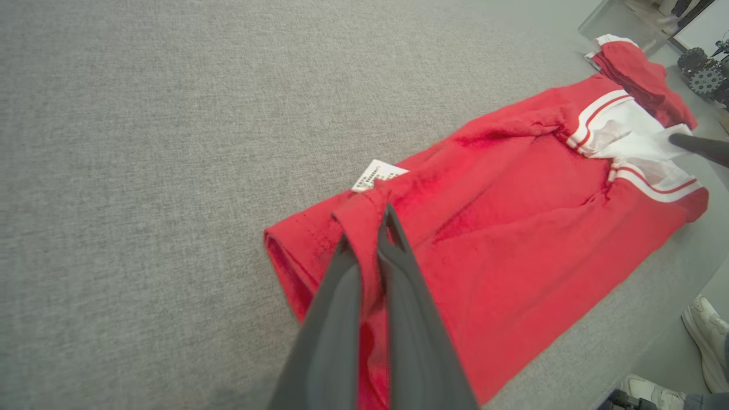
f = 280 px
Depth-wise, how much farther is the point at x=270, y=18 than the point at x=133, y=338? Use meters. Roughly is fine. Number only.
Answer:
0.12
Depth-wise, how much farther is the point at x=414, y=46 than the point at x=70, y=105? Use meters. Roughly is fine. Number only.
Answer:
0.12
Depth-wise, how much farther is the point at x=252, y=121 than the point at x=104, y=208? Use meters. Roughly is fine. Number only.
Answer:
0.04
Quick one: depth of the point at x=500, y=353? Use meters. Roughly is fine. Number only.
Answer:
0.14
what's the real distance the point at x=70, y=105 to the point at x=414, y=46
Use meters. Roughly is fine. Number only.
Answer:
0.25
